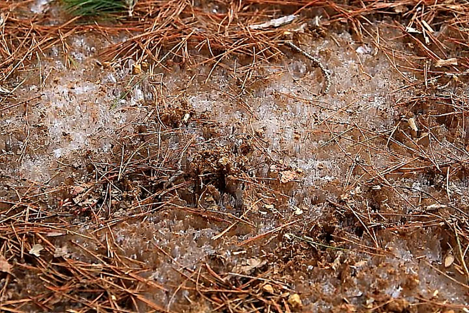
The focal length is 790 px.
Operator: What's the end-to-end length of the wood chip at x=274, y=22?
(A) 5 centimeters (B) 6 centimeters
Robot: B
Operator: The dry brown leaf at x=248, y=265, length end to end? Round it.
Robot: 4 centimeters.
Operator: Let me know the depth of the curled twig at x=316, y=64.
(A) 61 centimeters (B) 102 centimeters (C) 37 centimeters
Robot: B
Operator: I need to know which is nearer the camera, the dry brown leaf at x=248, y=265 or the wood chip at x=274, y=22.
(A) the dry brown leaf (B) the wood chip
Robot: A
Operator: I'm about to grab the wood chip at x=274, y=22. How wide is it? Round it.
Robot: 1 centimeter.
